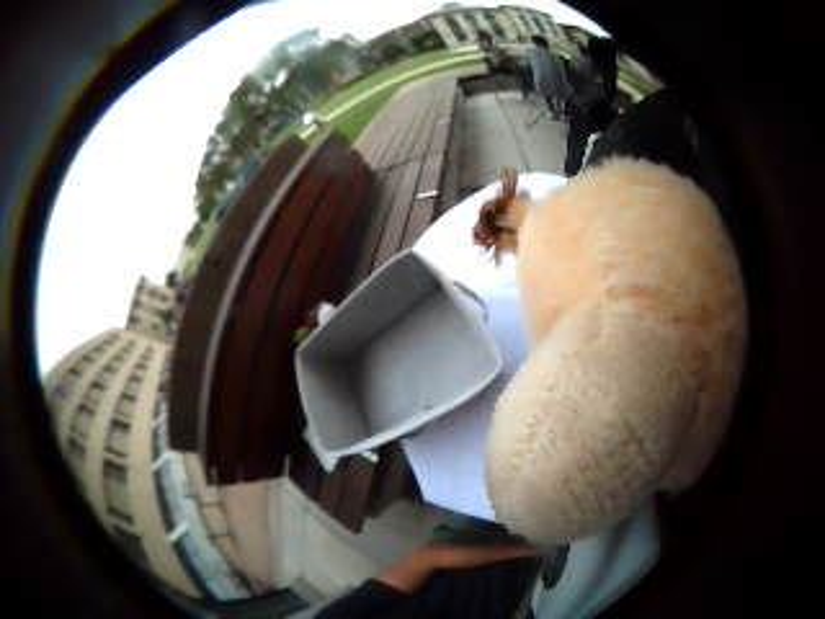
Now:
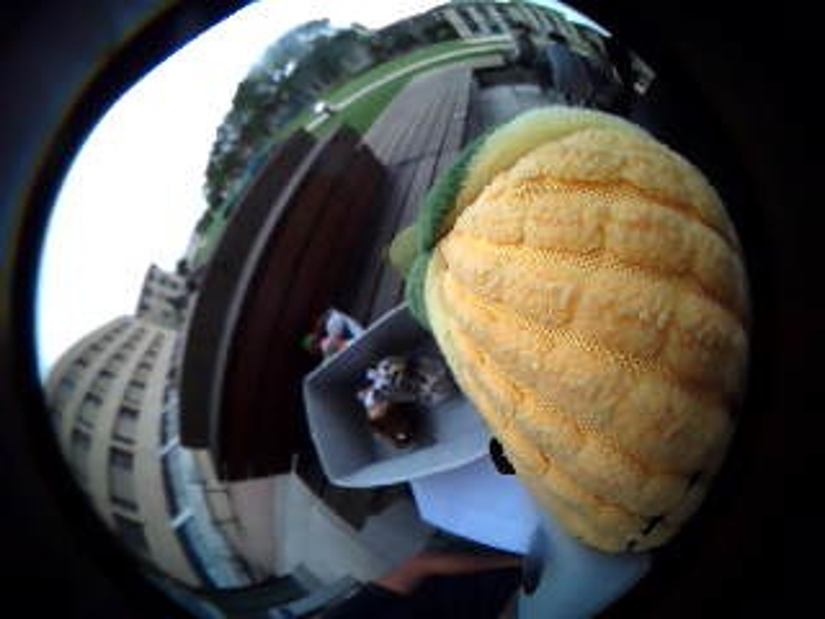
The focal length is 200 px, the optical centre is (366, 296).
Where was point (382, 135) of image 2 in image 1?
[371, 141]
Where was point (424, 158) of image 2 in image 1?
[410, 162]
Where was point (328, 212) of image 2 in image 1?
[318, 214]
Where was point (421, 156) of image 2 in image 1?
[407, 160]
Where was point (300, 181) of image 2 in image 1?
[291, 184]
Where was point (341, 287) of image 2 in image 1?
[330, 287]
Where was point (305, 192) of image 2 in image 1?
[296, 194]
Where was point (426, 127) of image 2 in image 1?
[411, 135]
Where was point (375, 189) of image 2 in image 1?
[363, 194]
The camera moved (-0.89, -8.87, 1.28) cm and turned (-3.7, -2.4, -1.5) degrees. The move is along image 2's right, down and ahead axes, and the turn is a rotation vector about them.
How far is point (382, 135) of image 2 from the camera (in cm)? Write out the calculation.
Same point in image 1: (371, 141)
Lens distortion: too large to triangulate
Estimated depth: about 168.4 cm
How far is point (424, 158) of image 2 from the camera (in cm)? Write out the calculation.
Same point in image 1: (410, 162)
Lens distortion: too large to triangulate
Estimated depth: about 117.6 cm
